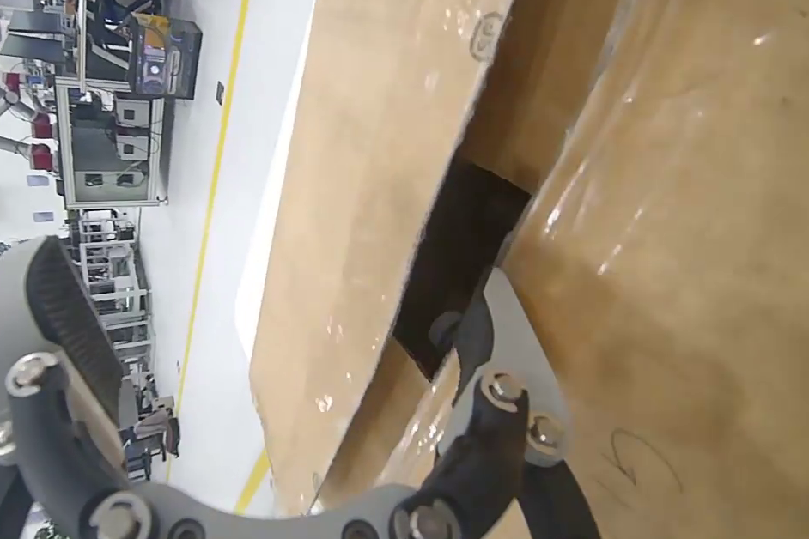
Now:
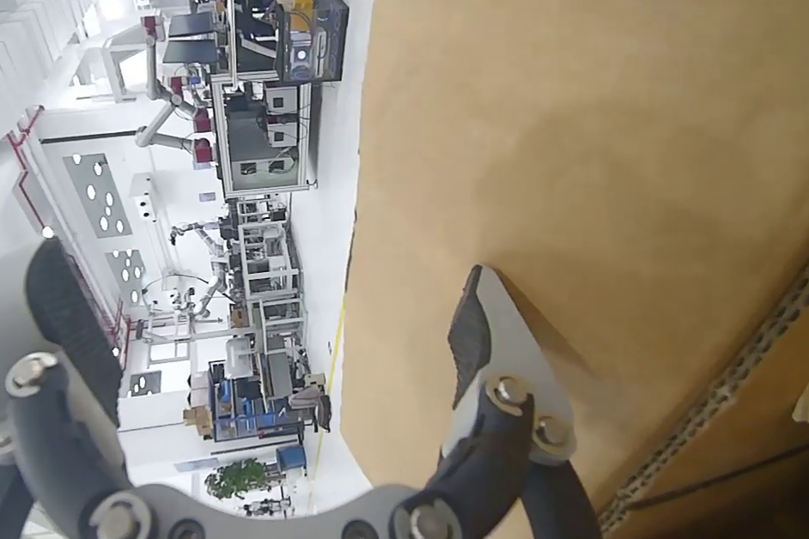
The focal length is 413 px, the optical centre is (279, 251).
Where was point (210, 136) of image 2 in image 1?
[51, 142]
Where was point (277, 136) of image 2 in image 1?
[127, 148]
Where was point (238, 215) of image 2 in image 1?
[80, 234]
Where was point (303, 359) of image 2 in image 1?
[150, 384]
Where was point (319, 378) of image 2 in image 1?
[167, 401]
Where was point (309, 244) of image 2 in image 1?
[158, 263]
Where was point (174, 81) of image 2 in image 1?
[11, 77]
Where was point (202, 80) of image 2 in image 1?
[44, 81]
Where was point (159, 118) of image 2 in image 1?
out of view
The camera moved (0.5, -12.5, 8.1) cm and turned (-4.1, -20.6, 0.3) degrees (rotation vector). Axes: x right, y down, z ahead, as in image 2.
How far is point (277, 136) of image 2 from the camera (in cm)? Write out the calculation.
In image 1: (127, 148)
Lens distortion: small
Without the rotation = (127, 148) rotated by (4.1, 20.6, -0.3) degrees = (280, 124)
Shift in y = 124 - 136 = -12 px
Pixels from centre = 124 - 251 = -127 px
Depth = (focal length * move down - pixels from centre * move ahead) / shift = (413 * (-12.5) - (-127) * 8.1) / (-12) = (-5162.5 - (-1028.7)) / (-12) = -4133.8 / (-12) = 344.5 cm
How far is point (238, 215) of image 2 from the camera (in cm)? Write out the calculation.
In image 1: (80, 234)
Lens distortion: small
Without the rotation = (80, 234) rotated by (4.1, 20.6, -0.3) degrees = (241, 208)
Shift in y = 208 - 215 = -7 px, too small to triangulate
Depth by eye ≈ 609.3 cm
